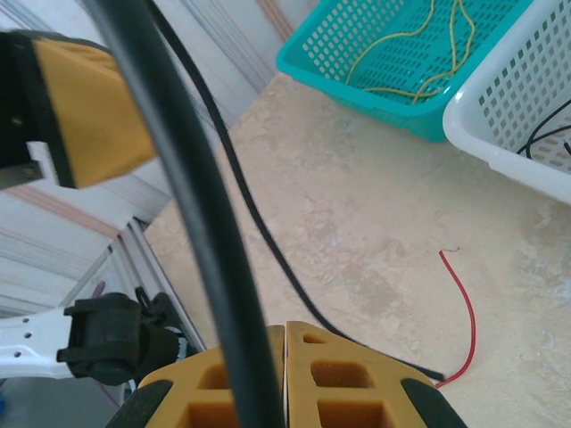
farther one between the point at [405, 168] and the point at [323, 28] = point at [323, 28]
farther one between the point at [148, 344] and the point at [328, 372] = point at [148, 344]
farther one between the point at [84, 47] and the point at [449, 273] = point at [449, 273]
depth to the point at [360, 270] (mm) = 391
